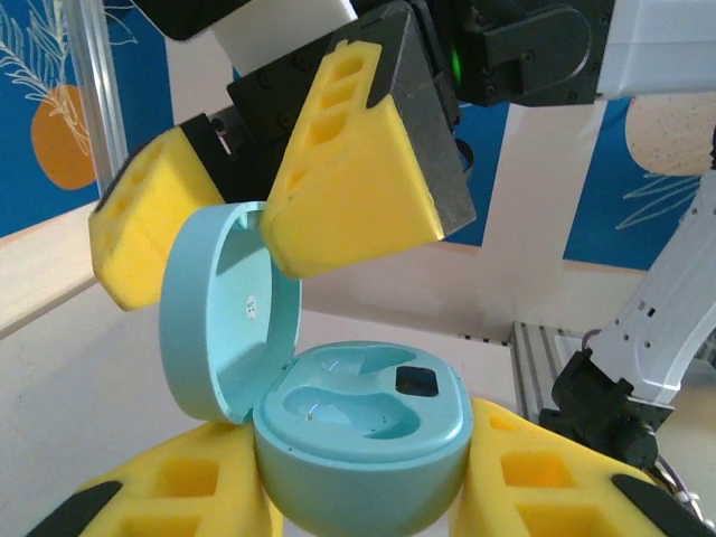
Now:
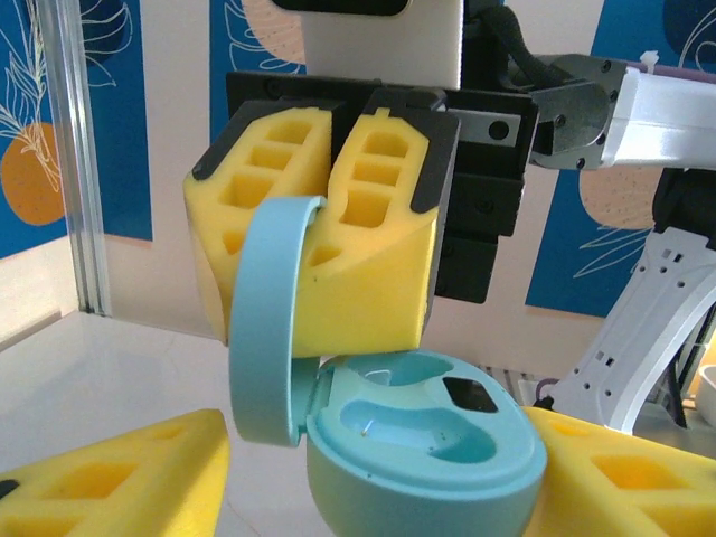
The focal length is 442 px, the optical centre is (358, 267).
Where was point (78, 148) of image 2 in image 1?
[104, 110]
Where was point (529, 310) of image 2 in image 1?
[568, 265]
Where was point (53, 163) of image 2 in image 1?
[81, 127]
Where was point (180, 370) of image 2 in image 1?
hidden
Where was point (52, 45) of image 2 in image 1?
[70, 3]
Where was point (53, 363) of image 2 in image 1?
[94, 323]
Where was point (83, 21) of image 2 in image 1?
out of view
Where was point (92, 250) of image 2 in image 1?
hidden
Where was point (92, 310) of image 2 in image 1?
hidden
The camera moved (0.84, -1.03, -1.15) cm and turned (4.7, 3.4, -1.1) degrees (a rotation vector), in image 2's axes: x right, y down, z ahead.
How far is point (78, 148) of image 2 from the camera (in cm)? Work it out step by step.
Match in image 1: (104, 110)
Lens distortion: small
Without the rotation = (104, 110) rotated by (-4.7, -3.4, 1.1) degrees = (78, 140)
Parallax in y = 140 - 148 = -8 px, too small to triangulate
Estimated depth ≈ 72.9 cm
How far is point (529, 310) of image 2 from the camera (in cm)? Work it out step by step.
Match in image 1: (568, 265)
Lens distortion: small
Without the rotation = (568, 265) rotated by (-4.7, -3.4, 1.1) degrees = (537, 305)
Parallax in x = 537 - 529 = 8 px, too small to triangulate
Estimated depth ≈ 71.0 cm
